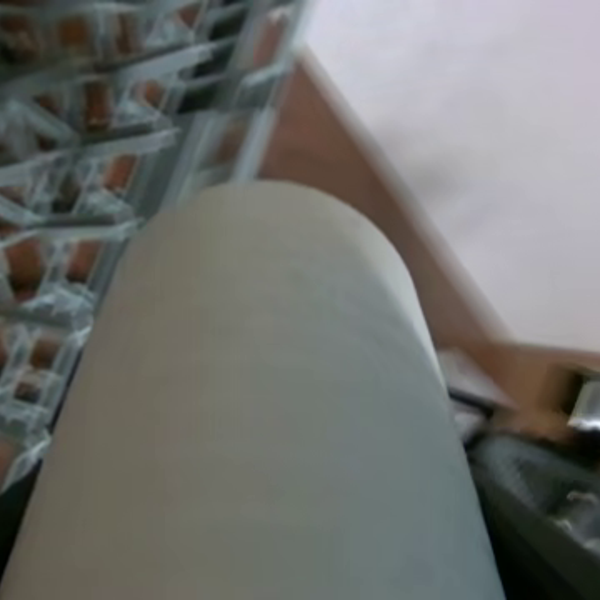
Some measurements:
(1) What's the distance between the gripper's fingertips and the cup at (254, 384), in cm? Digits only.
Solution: 3
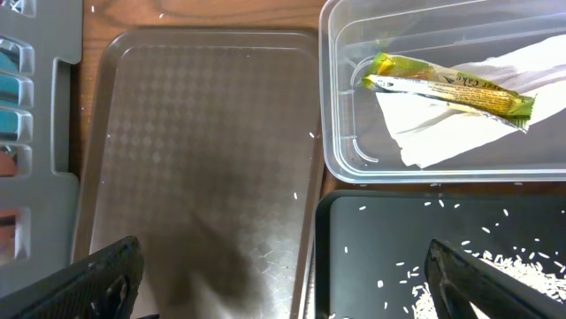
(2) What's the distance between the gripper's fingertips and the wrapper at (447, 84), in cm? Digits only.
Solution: 23
